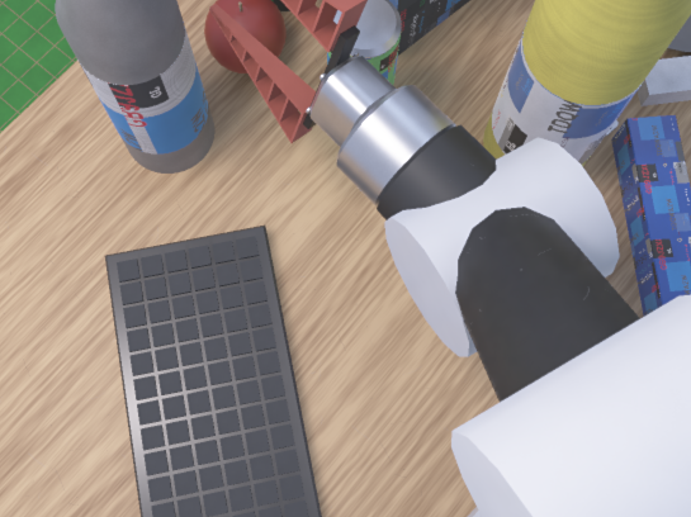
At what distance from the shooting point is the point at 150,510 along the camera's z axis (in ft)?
2.022

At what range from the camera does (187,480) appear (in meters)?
0.620

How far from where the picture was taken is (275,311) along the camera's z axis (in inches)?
26.07

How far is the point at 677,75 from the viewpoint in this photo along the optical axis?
2.366 feet

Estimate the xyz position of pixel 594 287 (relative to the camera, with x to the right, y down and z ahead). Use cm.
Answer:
(11.3, 1.3, 38.4)

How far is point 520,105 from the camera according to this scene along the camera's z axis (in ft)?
1.994

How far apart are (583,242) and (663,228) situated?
0.667 feet

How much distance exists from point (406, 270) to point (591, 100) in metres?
0.165

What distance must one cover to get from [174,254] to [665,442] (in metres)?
0.471

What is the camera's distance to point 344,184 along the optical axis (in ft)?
2.328

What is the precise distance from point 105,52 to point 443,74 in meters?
0.317

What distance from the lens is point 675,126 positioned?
2.244 ft

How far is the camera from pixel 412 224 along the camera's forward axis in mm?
489

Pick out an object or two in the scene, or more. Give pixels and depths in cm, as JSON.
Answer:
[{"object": "box", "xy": [659, 210], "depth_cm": 66.2}, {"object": "block", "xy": [684, 80], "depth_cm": 72.0}, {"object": "keyboard", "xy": [222, 456], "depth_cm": 62.9}]

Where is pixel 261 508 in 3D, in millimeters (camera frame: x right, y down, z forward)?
(-61, 184, 618)
